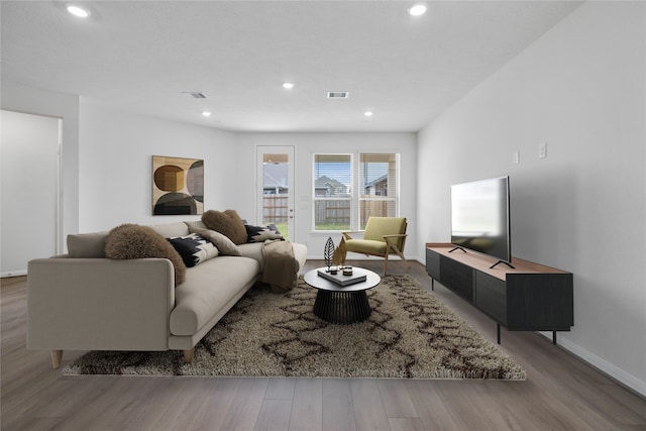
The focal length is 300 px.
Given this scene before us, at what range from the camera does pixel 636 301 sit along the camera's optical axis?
1.72 meters

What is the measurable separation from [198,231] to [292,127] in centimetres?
282

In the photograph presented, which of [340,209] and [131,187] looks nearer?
[131,187]

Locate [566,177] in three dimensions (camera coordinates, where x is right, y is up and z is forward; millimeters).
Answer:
(1818, 286, 2201)

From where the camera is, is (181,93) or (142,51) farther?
(181,93)

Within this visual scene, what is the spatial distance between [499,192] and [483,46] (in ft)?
4.30

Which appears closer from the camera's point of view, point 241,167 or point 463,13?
point 463,13

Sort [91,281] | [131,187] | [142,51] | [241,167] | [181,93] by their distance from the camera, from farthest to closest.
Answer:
[241,167] > [131,187] > [181,93] > [142,51] > [91,281]

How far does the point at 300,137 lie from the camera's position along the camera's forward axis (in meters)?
5.83

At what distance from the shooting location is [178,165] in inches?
205

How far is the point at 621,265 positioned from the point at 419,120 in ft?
12.0

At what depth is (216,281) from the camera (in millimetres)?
2305

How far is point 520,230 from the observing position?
271 cm

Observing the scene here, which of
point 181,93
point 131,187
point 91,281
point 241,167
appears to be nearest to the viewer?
point 91,281

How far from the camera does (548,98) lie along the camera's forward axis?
2.38 m

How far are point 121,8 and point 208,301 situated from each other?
2.21 m

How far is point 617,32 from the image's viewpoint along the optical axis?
183cm

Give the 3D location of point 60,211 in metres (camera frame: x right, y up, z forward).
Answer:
(-3.41, 0.05, 3.82)

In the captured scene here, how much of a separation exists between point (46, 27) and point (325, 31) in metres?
2.27

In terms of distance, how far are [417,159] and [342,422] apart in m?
5.12

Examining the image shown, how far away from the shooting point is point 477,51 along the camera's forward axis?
2.72 meters

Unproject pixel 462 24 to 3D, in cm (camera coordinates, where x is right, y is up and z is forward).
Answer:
(109, 149, 231)

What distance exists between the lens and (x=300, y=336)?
2270 millimetres
